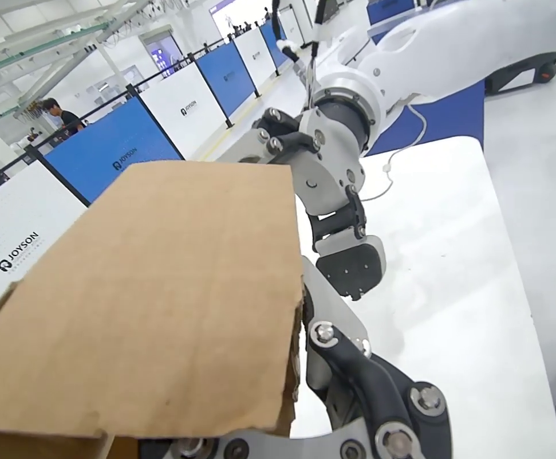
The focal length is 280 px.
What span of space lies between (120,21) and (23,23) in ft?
5.92

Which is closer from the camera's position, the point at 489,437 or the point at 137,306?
the point at 137,306

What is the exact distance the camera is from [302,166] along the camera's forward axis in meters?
0.20

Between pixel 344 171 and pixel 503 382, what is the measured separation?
0.940ft

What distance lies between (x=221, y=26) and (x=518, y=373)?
8203mm

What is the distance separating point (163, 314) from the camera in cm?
6.7

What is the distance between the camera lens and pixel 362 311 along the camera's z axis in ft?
1.31

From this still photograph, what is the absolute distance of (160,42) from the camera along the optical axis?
6561mm

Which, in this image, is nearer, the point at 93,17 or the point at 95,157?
the point at 95,157

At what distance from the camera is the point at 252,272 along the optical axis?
0.08 meters

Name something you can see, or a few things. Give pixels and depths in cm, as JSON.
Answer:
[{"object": "carton", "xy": [155, 296], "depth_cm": 7.0}]

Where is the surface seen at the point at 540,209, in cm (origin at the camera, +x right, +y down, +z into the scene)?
(117.0, -10.0, 112.9)

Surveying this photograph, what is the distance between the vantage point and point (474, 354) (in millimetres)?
290

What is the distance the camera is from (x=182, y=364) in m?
0.06

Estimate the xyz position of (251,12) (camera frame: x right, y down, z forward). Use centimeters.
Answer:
(-59.3, -487.7, 654.6)

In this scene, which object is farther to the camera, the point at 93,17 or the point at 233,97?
the point at 93,17

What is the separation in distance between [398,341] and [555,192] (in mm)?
1414

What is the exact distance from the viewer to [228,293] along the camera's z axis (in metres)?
0.07
